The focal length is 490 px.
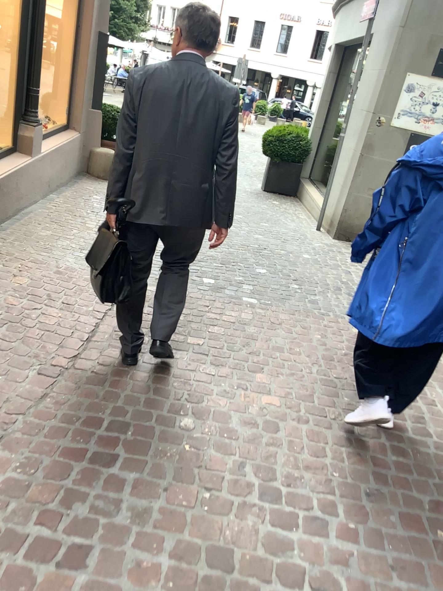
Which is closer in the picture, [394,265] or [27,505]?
[27,505]

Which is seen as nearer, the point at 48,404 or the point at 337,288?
the point at 48,404

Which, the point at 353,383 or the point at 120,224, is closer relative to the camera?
the point at 120,224

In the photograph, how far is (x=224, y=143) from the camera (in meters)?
2.07

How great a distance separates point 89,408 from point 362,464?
119 centimetres

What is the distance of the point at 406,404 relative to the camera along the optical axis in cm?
232

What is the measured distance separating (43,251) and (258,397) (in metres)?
2.20

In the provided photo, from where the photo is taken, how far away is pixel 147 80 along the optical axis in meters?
2.00

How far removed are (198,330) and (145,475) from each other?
1.38m

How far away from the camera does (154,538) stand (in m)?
1.54

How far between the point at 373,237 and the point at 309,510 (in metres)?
1.12

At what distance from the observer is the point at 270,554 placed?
1.56 metres

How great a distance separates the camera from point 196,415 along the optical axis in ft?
7.21

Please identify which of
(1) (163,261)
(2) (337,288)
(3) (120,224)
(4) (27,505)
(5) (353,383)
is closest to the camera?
(4) (27,505)

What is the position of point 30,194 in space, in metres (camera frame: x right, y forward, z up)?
(-1.81, 4.63, 0.90)

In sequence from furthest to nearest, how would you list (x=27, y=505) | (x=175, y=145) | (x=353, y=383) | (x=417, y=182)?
(x=353, y=383) → (x=175, y=145) → (x=417, y=182) → (x=27, y=505)

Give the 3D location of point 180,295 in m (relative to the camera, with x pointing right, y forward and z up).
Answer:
(-0.20, 2.38, -0.03)

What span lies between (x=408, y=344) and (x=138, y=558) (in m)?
1.19

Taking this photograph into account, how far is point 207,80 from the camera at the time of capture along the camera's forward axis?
2043 mm

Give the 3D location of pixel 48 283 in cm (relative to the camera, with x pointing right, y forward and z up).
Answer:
(-113, 321, 3)

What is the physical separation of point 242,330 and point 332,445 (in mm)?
1166

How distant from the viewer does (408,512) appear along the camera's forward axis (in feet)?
6.08

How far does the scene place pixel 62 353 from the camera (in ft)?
8.18
